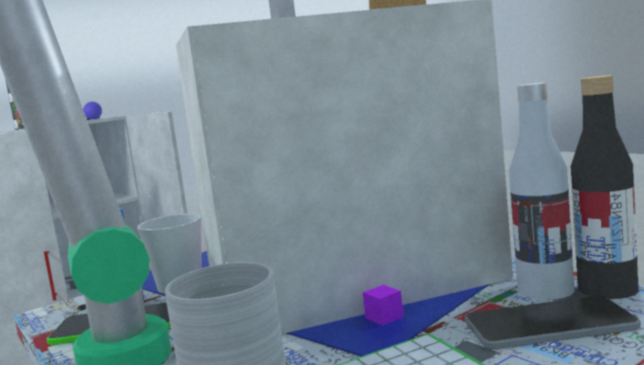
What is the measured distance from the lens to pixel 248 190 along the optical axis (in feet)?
1.95

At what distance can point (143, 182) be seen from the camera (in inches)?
79.66

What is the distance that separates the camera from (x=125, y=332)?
0.58 m

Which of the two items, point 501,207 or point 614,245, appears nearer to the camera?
point 614,245

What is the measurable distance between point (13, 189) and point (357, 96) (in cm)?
145.6

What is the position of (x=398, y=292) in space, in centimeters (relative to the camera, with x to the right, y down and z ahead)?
(8.2, 11.6, 62.6)

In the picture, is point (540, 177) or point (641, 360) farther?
point (540, 177)

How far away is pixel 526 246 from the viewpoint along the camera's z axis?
25.20 inches

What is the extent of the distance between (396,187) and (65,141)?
0.34 m

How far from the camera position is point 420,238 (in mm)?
661

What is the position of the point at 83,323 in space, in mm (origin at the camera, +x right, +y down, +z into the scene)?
(-290, 171, 709)

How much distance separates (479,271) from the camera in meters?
0.69

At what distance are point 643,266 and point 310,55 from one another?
91.97 inches

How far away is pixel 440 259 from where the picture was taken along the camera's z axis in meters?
0.67

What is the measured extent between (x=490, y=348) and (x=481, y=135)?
0.24 meters

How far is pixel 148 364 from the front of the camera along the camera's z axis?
572 millimetres

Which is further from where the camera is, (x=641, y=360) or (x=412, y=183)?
(x=412, y=183)
